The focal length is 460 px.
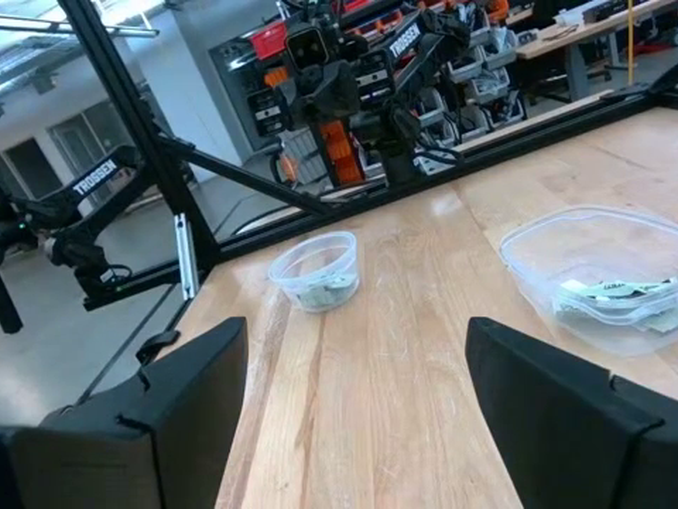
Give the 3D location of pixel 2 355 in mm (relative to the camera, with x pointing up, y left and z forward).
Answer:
(-756, 2522, 3251)

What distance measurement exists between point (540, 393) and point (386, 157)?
65.8 centimetres

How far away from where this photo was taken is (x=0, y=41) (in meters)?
4.206

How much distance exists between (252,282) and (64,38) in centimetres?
524.8

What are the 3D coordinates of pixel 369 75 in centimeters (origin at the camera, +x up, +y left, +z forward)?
(22.7, -3.8, 58.7)

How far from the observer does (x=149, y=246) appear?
3.726 metres

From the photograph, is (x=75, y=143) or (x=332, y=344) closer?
(x=332, y=344)

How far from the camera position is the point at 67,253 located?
0.761m

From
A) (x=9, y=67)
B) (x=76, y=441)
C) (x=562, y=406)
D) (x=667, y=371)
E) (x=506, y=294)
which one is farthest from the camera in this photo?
(x=9, y=67)

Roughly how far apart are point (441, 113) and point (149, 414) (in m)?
2.134

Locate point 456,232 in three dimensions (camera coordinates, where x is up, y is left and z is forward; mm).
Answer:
(25, -137, 546)

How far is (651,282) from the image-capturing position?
0.349 m

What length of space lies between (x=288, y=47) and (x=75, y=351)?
2896mm

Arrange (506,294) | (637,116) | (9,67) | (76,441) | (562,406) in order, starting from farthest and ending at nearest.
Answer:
(9,67), (637,116), (506,294), (562,406), (76,441)

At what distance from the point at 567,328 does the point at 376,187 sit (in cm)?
46.0

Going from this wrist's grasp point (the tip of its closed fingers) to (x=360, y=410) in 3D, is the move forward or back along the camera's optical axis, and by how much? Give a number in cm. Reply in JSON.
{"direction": "forward", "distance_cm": 23.2}

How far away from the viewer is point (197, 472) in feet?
0.238

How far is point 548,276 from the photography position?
405mm

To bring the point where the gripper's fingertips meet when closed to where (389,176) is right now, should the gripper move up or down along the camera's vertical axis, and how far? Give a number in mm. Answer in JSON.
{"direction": "up", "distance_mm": 142}

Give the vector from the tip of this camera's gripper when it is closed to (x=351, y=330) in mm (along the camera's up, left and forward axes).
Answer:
(-54, -7, 336)

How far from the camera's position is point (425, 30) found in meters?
0.728

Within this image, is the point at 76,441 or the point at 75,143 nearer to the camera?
the point at 76,441

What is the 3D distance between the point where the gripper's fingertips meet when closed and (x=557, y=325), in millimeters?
287

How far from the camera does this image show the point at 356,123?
0.680 meters

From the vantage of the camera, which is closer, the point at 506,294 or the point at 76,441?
the point at 76,441

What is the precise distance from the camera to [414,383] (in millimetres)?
347

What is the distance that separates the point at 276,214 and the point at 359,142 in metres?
0.251
